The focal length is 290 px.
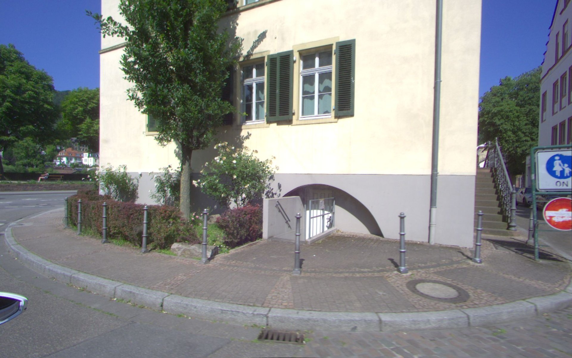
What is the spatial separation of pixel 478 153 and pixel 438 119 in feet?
3.45

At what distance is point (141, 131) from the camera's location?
36.6 feet

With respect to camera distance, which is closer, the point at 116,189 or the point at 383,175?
the point at 383,175

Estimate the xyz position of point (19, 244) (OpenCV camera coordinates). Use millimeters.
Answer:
(-6073, 1315, 6651)

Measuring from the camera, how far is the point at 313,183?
7923mm

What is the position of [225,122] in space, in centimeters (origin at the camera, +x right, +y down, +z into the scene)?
(-188, -185, 911)

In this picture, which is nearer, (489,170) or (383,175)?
(383,175)

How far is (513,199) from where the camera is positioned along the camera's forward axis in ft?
27.4

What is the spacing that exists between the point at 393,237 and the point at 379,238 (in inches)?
13.0

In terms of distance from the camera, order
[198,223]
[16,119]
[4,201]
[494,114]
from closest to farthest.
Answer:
1. [198,223]
2. [4,201]
3. [16,119]
4. [494,114]

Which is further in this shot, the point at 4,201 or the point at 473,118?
the point at 4,201

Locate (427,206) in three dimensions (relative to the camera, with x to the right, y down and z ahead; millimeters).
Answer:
(3218, 478, 6649)

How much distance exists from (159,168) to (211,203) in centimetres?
210

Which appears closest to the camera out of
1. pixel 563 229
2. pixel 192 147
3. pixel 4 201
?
pixel 563 229

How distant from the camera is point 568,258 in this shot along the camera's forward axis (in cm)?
582

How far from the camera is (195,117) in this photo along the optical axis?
7.08 m

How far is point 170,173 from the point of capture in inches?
405

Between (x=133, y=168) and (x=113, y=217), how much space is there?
5.40 m

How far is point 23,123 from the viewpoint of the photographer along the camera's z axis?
1419 inches

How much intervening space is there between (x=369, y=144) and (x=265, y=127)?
3057 mm

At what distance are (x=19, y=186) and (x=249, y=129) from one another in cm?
3093

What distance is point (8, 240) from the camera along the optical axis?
7.21 meters

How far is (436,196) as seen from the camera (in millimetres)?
6474
